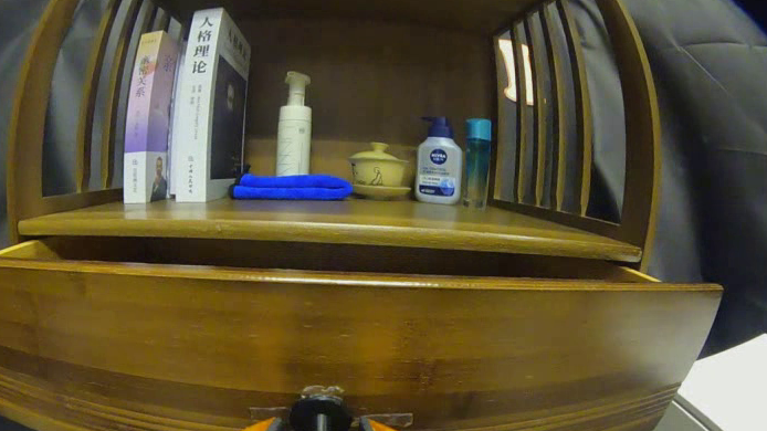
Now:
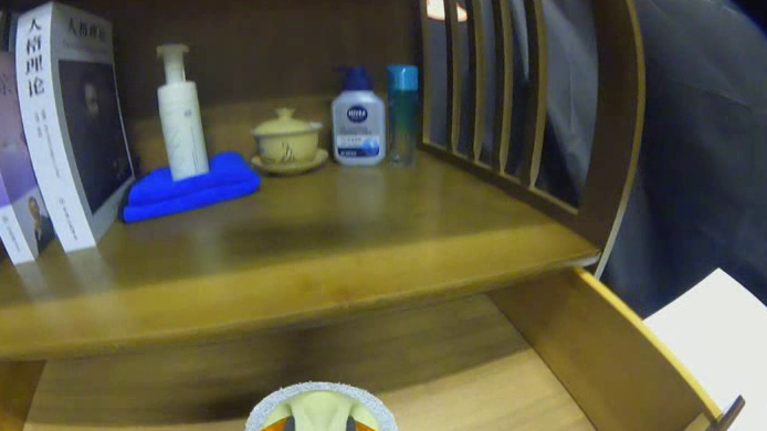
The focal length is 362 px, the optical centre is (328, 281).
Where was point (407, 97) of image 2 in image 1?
[481, 146]
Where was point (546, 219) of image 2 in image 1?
[594, 235]
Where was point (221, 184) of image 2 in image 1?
[319, 186]
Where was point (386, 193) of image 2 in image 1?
[456, 219]
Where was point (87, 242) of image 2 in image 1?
[199, 198]
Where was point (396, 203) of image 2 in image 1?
[464, 223]
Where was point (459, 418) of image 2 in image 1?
hidden
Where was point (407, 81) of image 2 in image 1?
[482, 131]
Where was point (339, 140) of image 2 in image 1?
[421, 178]
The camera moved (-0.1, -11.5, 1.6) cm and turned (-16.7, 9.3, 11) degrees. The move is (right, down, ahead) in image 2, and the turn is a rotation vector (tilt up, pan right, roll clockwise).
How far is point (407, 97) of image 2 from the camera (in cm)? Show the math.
Same point in image 1: (481, 146)
Lens distortion: too large to triangulate
Estimated depth: about 34.3 cm
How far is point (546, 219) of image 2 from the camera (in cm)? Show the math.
Same point in image 1: (594, 235)
Lens distortion: too large to triangulate
Estimated depth: about 26.8 cm
